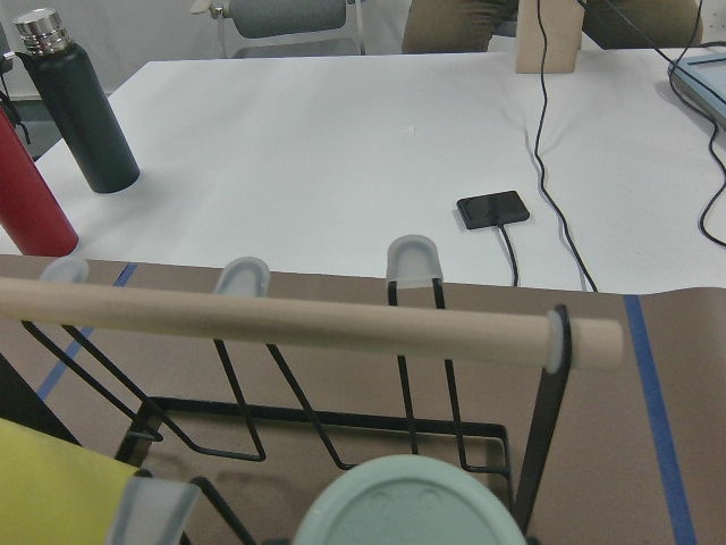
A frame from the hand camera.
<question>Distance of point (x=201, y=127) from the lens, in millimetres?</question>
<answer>853 mm.</answer>
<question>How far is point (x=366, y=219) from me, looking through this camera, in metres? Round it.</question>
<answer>0.64 m.</answer>
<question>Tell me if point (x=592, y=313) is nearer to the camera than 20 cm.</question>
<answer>No.</answer>
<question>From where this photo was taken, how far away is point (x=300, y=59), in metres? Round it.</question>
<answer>1.01 m.</answer>
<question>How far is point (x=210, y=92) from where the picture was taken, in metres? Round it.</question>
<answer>0.95 m.</answer>
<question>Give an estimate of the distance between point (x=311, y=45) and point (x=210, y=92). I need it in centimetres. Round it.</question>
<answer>111 cm.</answer>
